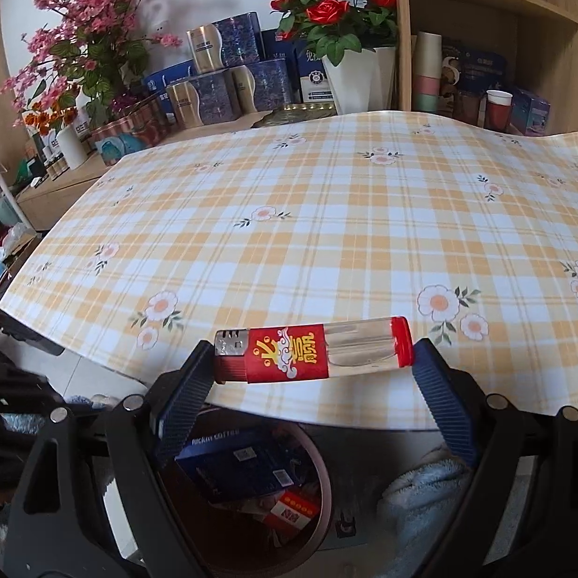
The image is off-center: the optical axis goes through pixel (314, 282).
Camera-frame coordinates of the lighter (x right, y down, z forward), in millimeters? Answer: (-15, 34, 111)
